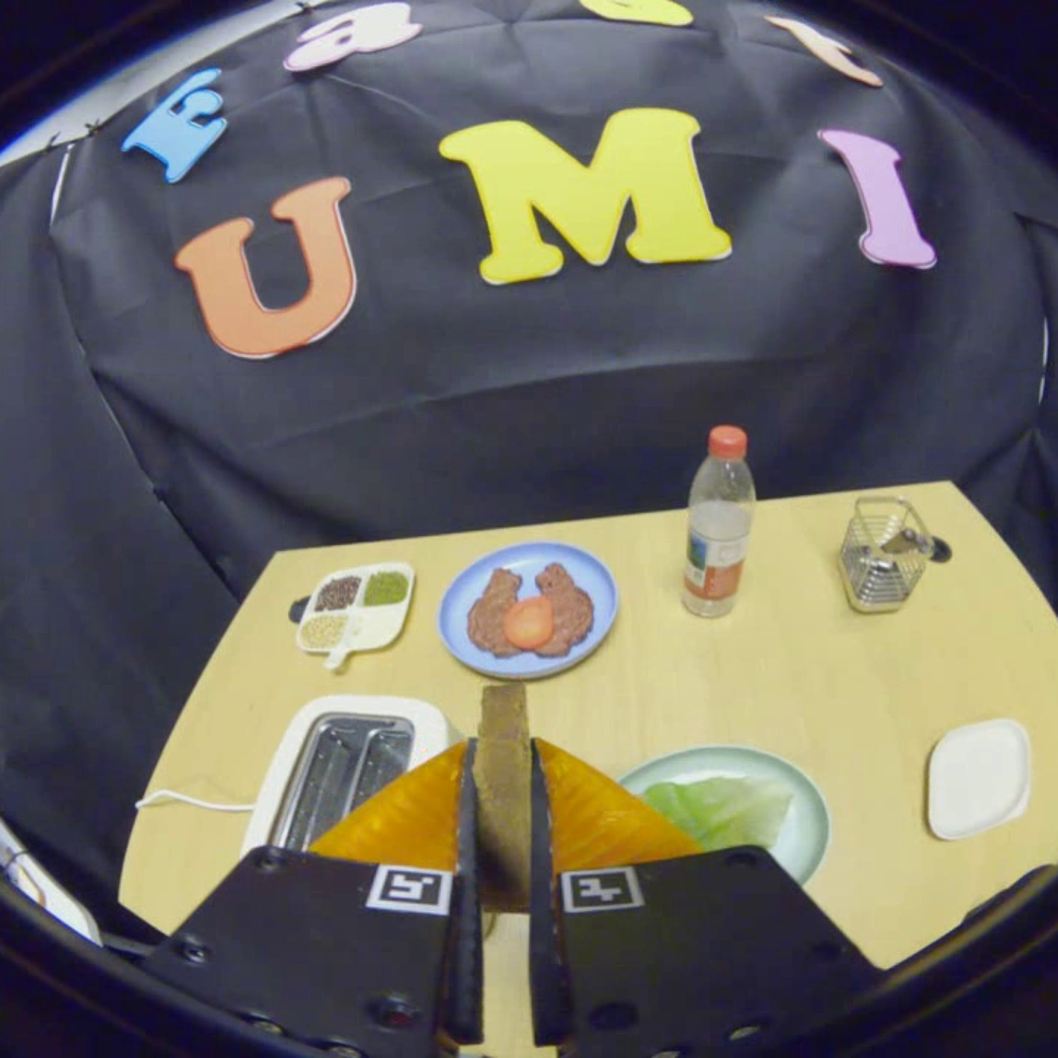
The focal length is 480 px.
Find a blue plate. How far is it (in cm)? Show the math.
Location: (528, 556)
Edge pixels: (440, 610), (616, 610)
Span in pixels = 616 - 440 = 176 px
Actual span ~ 20.3 cm
Depth = focal length * actual span / span in pixels = 480 * 20.3 / 176 = 55.4 cm
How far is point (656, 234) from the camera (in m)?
0.499
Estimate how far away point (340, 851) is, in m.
0.073
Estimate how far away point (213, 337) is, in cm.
61.1
